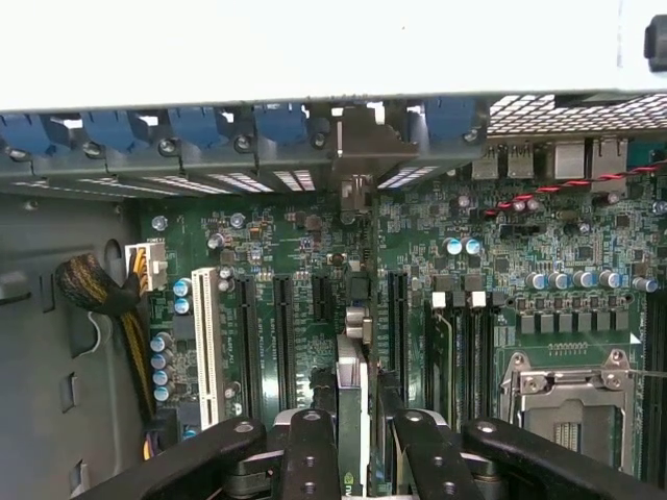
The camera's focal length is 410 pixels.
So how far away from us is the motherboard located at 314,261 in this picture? 22.1 centimetres.
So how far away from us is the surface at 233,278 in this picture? 21.9 centimetres.
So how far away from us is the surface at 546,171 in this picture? 19.6 centimetres.
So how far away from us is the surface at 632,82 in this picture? 7.0 centimetres.
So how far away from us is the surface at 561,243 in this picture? 22.1 centimetres.
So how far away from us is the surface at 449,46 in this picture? 6.8 centimetres.
